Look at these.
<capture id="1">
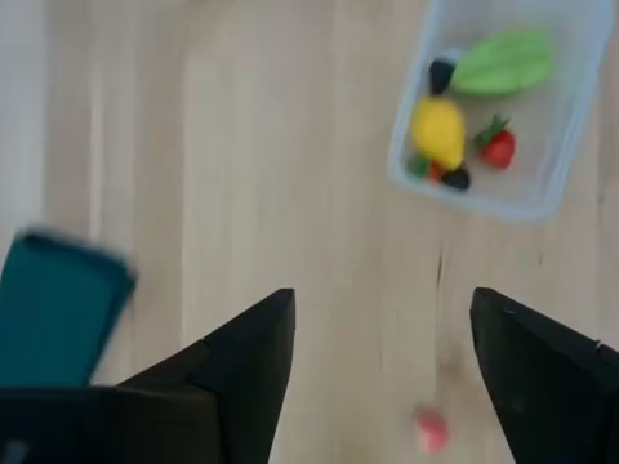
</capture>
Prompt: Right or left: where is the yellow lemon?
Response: Right

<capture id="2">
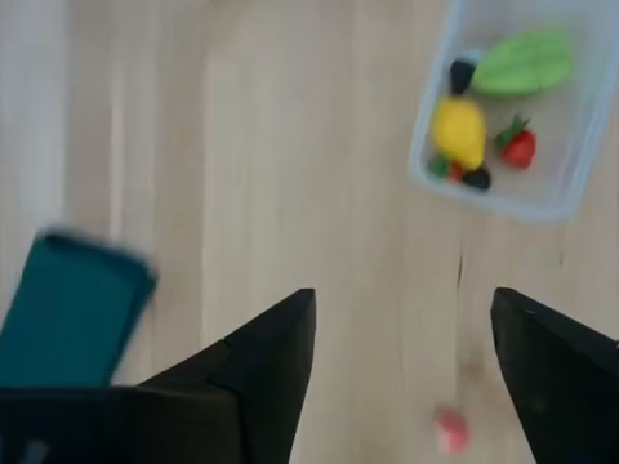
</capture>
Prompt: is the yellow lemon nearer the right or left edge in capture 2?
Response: Right

